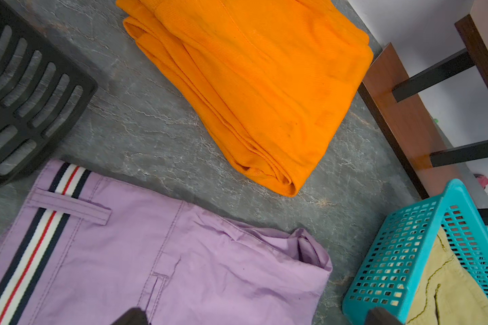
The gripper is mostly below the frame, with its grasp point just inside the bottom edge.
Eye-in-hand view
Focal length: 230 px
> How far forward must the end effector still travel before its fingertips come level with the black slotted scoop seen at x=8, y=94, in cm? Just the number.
13.9
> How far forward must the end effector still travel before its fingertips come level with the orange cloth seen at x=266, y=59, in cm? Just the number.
26.3
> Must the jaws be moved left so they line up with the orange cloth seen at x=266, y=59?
no
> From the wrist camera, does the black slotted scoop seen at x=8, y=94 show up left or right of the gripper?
left
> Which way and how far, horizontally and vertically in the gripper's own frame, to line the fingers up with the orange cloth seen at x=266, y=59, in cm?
right 2.0, up 9.6
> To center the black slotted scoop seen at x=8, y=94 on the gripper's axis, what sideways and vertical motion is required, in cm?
left 20.0, up 6.9
